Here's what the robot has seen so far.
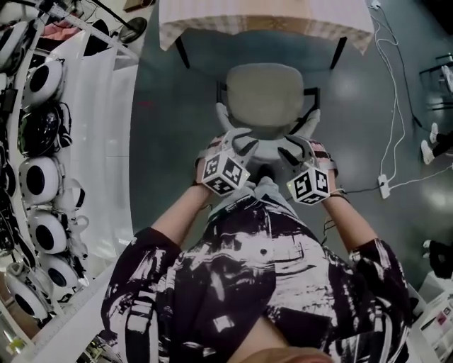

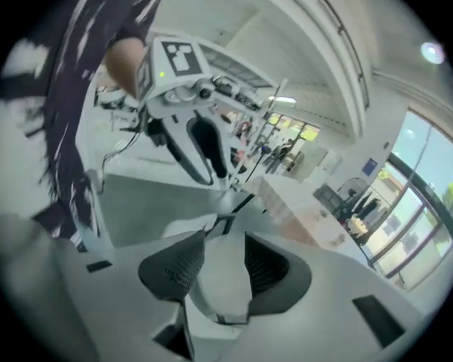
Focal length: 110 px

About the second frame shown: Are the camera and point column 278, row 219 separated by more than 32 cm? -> yes
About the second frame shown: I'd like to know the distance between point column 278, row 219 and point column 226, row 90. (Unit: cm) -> Approximately 115.5 cm.
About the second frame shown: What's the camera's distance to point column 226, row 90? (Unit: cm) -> Depth: 85.9 cm.
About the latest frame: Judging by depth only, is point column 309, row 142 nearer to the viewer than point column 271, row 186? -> no
